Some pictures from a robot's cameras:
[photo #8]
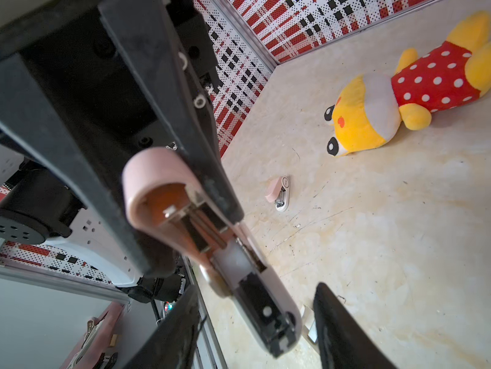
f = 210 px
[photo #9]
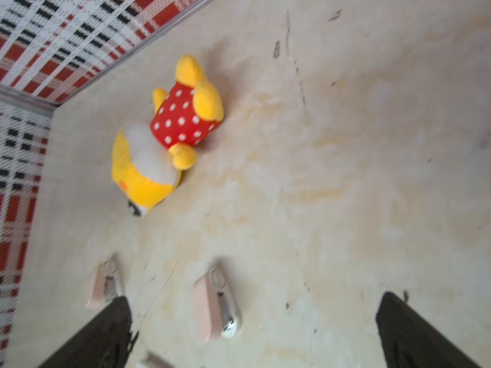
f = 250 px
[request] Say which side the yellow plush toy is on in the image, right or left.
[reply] Left
